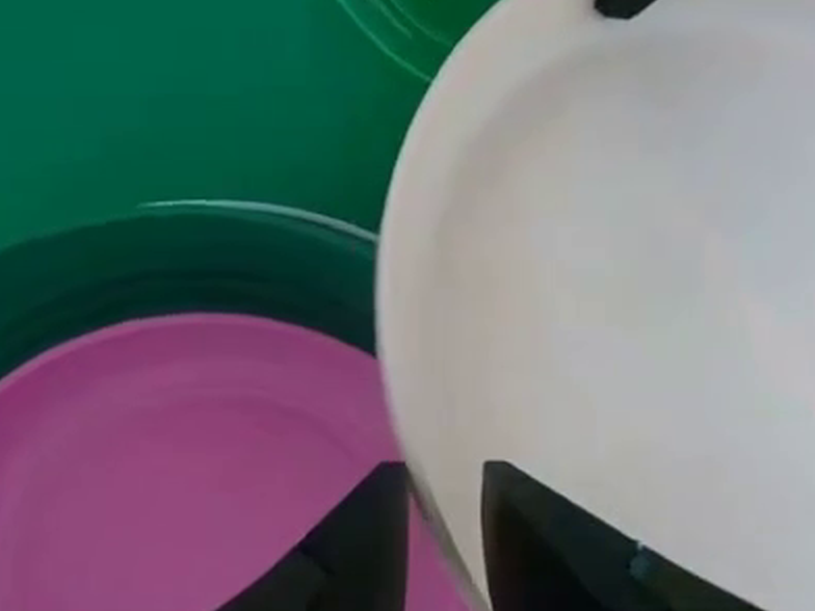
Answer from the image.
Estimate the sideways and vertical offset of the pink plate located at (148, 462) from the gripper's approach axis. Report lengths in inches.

3.3 inches left and 1.9 inches down

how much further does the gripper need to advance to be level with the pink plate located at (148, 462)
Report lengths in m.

0.099 metres

